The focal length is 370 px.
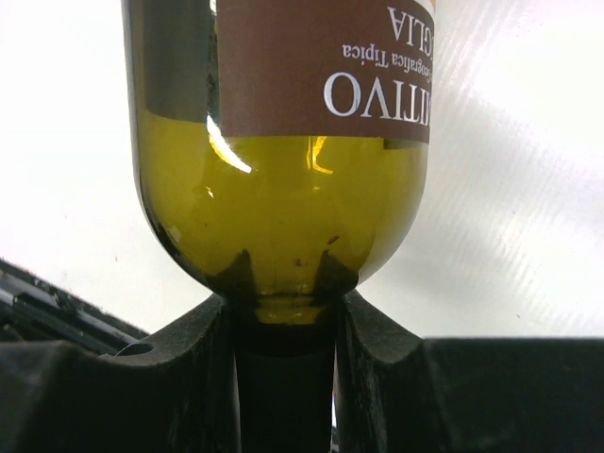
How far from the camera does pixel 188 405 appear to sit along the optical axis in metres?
0.068

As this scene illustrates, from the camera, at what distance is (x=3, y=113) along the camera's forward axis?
0.263m

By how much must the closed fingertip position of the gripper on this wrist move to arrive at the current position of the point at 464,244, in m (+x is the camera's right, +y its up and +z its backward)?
(0.093, 0.011, -0.051)

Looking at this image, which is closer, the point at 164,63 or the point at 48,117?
the point at 164,63

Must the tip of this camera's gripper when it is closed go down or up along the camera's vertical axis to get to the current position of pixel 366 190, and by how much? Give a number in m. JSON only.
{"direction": "up", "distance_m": 0.029}

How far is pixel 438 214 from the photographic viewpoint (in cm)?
19.9

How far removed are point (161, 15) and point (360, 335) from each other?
8.2 centimetres

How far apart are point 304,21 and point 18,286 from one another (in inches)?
14.23

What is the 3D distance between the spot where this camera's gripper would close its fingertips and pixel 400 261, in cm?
8.9

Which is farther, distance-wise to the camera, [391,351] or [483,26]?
[483,26]

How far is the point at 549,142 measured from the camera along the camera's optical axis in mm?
173

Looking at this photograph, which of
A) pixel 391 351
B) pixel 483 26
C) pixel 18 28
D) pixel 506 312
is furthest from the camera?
pixel 18 28

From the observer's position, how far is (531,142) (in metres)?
0.176

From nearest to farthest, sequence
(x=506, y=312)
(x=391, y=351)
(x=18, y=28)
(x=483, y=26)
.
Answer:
(x=391, y=351) → (x=483, y=26) → (x=506, y=312) → (x=18, y=28)

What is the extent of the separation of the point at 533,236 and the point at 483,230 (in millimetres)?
24

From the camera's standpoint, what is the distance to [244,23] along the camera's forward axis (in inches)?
2.88

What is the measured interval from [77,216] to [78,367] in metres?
0.275

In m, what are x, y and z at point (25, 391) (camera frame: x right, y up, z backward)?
(-0.026, -0.015, -0.034)

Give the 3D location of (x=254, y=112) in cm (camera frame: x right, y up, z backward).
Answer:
(-1.0, 2.4, -7.7)

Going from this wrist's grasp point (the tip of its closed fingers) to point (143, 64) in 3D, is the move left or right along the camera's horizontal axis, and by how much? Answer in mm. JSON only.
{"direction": "left", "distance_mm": 32}

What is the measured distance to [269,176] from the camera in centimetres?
8.0

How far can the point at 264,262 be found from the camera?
8.8 cm

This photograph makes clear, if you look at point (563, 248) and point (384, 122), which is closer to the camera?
point (384, 122)

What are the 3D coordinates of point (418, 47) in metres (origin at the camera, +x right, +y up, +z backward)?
(0.028, 0.045, -0.091)

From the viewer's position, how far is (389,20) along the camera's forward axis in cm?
8.1

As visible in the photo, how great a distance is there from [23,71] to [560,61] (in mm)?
316

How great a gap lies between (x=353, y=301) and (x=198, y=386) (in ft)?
0.159
